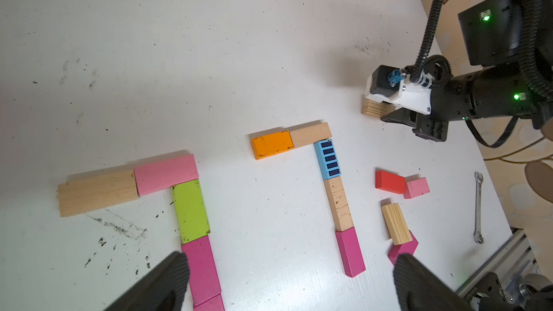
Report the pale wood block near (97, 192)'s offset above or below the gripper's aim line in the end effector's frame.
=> Down: 49 millimetres.
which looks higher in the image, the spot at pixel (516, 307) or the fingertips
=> The fingertips.
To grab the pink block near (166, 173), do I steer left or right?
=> Left.
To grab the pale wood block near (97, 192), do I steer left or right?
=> Left.
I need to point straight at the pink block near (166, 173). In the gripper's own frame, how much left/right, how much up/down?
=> Left: 141 millimetres; down: 49 millimetres.
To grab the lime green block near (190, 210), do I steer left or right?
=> Left.
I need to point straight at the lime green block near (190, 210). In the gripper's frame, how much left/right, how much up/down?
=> Left: 115 millimetres; down: 84 millimetres.
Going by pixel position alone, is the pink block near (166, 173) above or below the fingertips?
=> Above.
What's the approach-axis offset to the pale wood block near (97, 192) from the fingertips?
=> 105 millimetres.
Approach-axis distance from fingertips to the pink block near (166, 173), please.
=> 136 millimetres.
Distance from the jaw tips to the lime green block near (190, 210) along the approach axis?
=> 119 millimetres.
